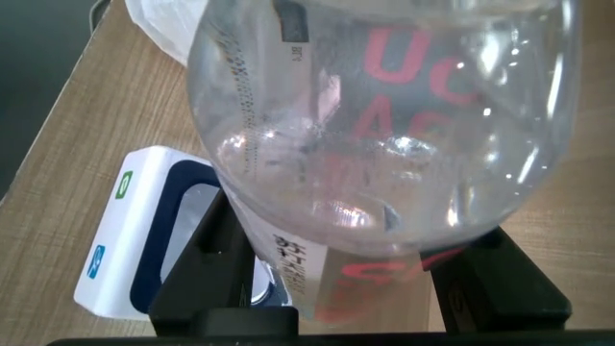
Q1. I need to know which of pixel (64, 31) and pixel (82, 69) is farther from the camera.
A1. I think pixel (64, 31).

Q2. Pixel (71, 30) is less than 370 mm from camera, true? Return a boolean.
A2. False

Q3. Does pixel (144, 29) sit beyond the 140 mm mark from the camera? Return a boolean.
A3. True

